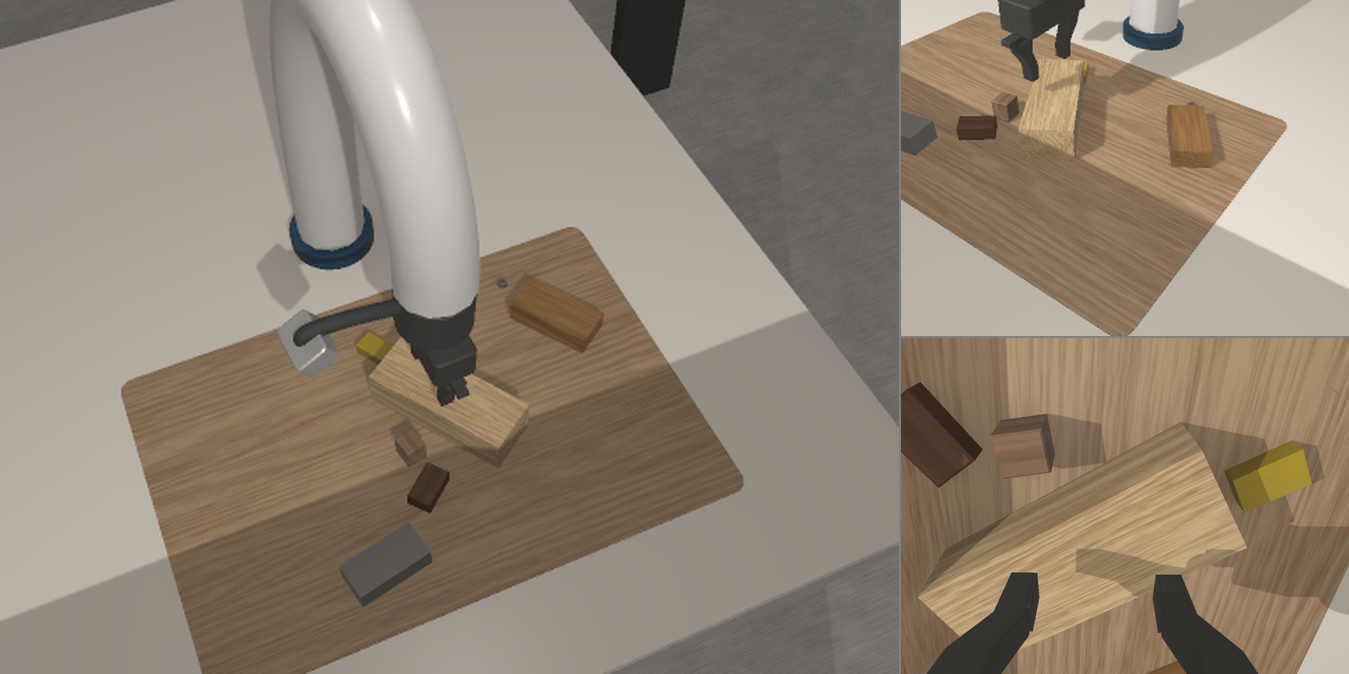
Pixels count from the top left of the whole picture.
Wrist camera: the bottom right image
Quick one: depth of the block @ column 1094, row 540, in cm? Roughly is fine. 17 cm
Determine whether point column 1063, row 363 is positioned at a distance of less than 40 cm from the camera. yep
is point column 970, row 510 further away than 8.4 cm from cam yep
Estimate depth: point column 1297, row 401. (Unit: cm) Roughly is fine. 19 cm
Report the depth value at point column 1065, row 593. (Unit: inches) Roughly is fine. 7 in
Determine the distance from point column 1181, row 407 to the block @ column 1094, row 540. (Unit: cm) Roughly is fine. 7 cm
